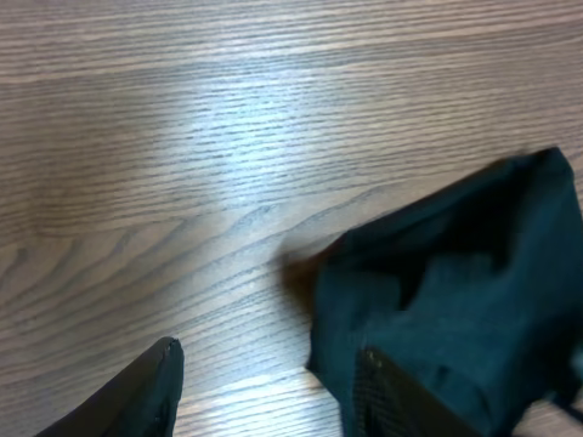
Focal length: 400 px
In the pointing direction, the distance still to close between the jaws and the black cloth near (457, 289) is 6 in.
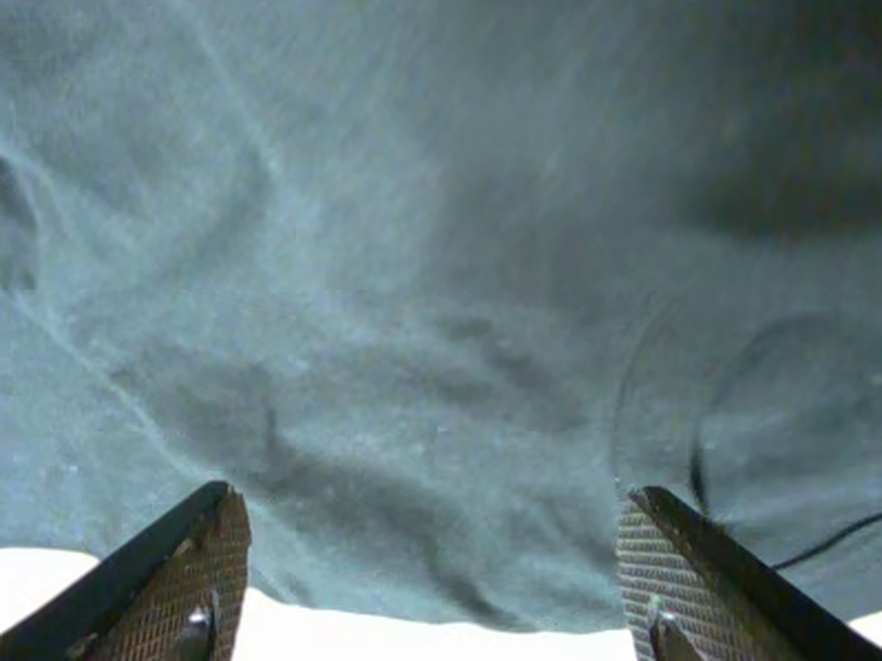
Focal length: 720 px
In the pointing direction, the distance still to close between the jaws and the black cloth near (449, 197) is 3 in.
